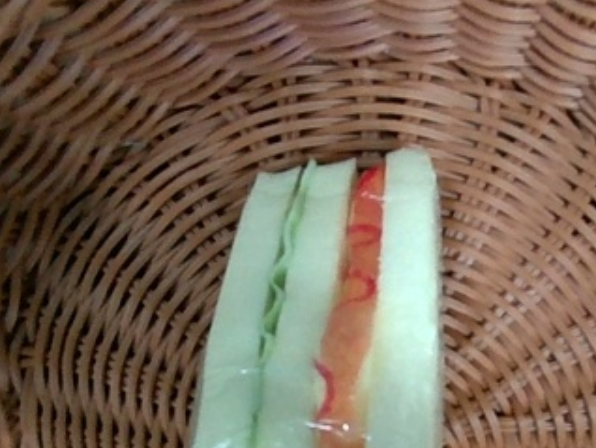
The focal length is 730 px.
1. What's the range from the camera to point (289, 413)?
A: 15 cm B: 7 cm
A
2. How much distance separates the camera from point (358, 14)?
A: 18 cm B: 30 cm C: 50 cm D: 84 cm
A
3. I'd like to know the distance between point (208, 278) and point (278, 270).
A: 4 cm B: 3 cm C: 2 cm D: 6 cm
A
4. Does point (565, 312) sit beyond the 40 cm mark from the camera?
A: Yes B: No
B
5. Work out how far point (6, 19) is from the camera's viewpoint.
A: 10 cm B: 27 cm C: 7 cm D: 17 cm
D
6. Q: distance between point (358, 14) and point (565, 312)?
A: 10 cm B: 4 cm C: 21 cm
A
